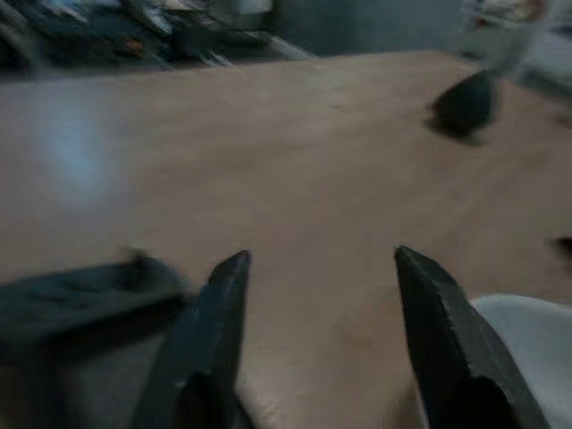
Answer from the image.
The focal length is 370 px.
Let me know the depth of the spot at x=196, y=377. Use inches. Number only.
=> 2.6
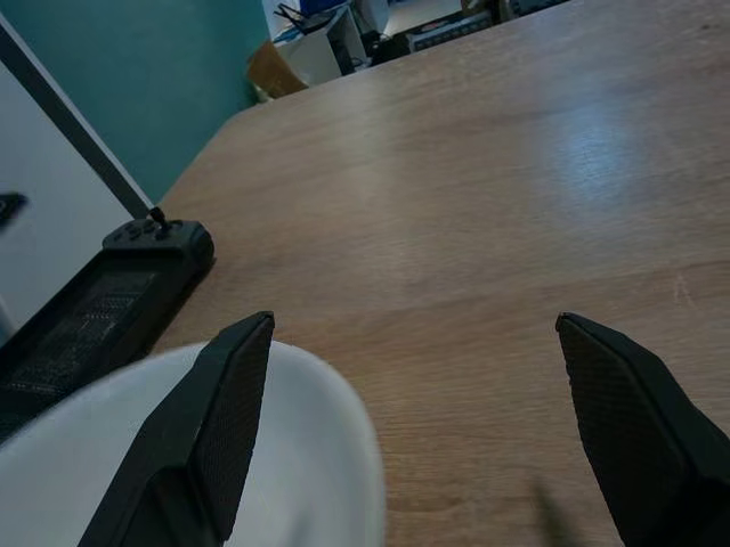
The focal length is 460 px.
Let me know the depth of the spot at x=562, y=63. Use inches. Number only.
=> 14.1
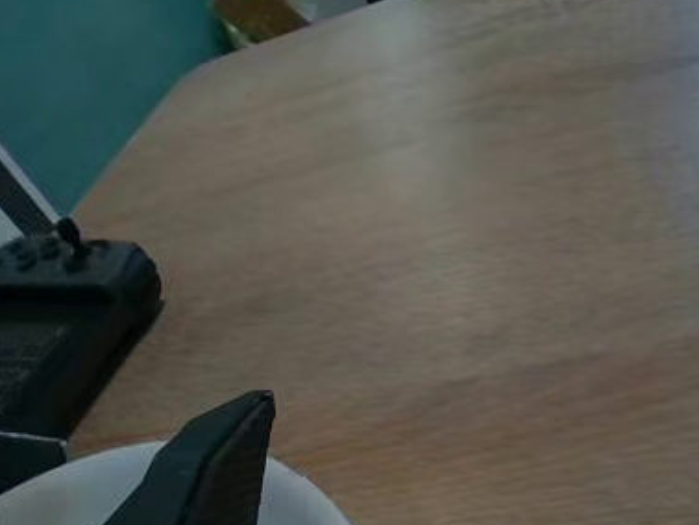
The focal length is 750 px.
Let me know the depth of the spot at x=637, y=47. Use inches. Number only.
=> 13.2
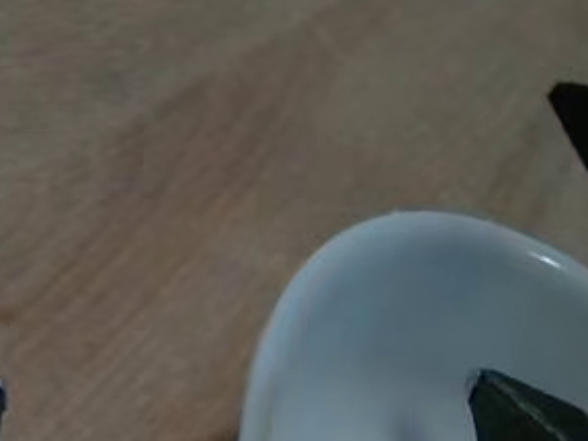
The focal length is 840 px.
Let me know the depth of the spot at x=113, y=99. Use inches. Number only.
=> 9.0
